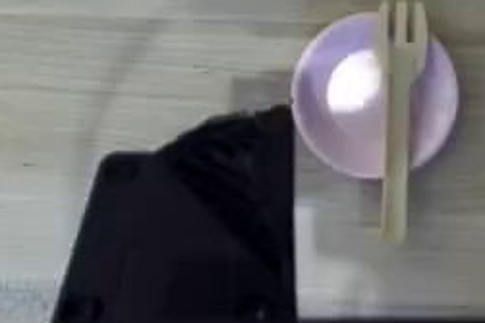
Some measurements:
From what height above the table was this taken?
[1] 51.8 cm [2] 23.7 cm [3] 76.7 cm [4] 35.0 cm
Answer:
4
